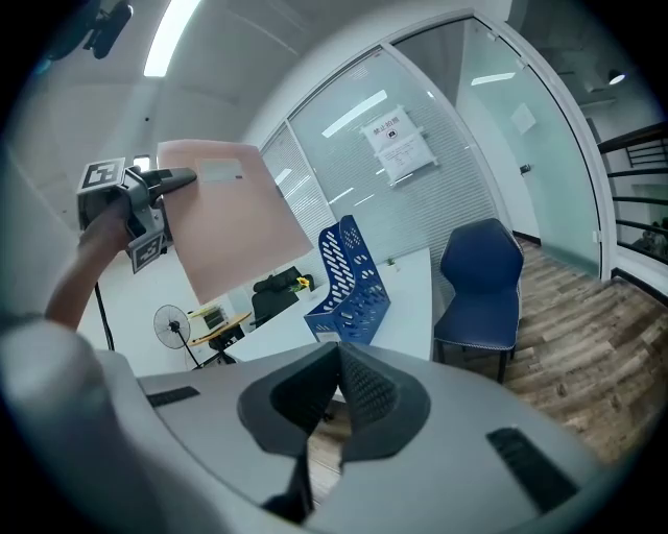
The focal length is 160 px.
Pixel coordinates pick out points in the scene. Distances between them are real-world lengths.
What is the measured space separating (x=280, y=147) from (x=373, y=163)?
996 millimetres

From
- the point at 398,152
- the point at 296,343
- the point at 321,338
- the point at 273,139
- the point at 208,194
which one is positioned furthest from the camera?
the point at 273,139

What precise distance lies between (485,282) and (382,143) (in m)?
1.056

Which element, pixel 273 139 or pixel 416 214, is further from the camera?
pixel 273 139

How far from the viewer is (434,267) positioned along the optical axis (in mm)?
991

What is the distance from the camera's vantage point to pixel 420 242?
1.000 meters

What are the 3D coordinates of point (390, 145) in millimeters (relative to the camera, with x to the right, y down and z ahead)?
(345, -794, 876)

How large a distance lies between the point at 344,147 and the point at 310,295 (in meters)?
1.128

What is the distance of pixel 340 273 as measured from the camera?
1.515ft

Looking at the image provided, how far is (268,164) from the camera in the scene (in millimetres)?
1443

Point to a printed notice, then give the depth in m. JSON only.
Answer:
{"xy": [404, 144], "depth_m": 0.832}

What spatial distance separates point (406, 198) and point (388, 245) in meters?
0.349

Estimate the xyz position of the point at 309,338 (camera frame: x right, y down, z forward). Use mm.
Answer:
(-98, 245, 492)

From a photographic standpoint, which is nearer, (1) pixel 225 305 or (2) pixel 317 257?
(2) pixel 317 257

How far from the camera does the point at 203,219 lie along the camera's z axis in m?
0.199

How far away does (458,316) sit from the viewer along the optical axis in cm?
65.1

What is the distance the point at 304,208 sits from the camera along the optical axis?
137.8 centimetres

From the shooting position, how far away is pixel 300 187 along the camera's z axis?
133.6 centimetres
